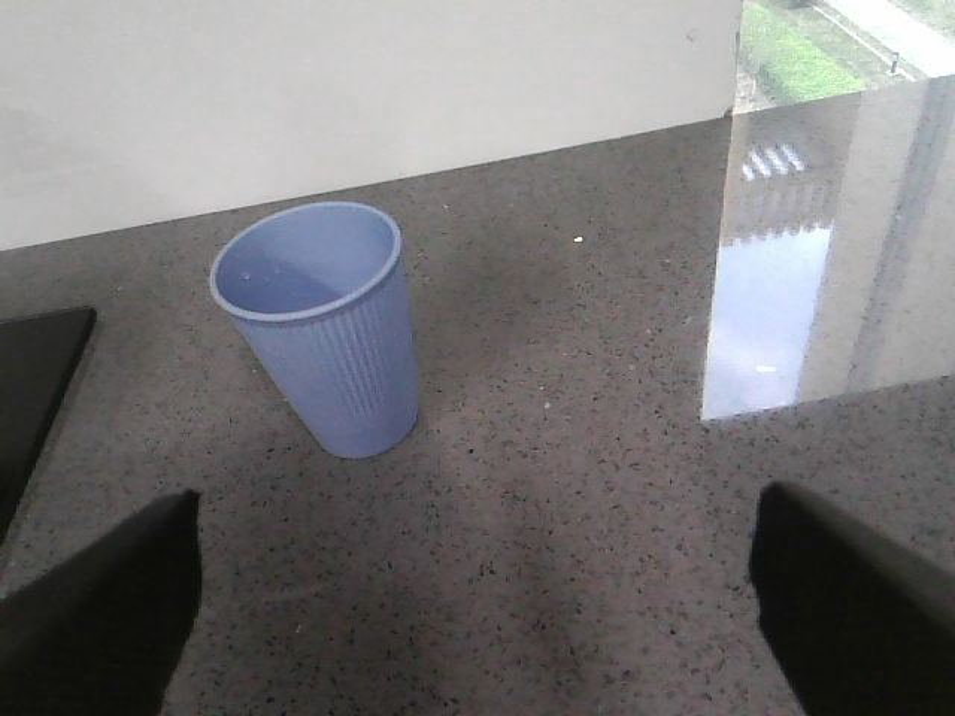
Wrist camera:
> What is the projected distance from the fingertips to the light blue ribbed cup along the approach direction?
About 24.1 centimeters.
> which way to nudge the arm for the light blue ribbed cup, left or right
Left.
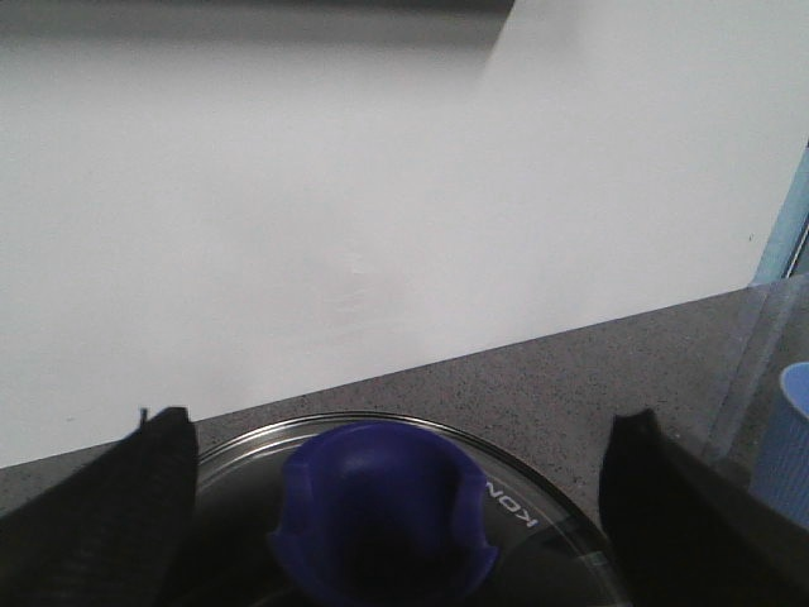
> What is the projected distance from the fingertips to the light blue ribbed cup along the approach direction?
About 19.7 centimeters.
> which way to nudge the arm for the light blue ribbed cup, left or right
Right.
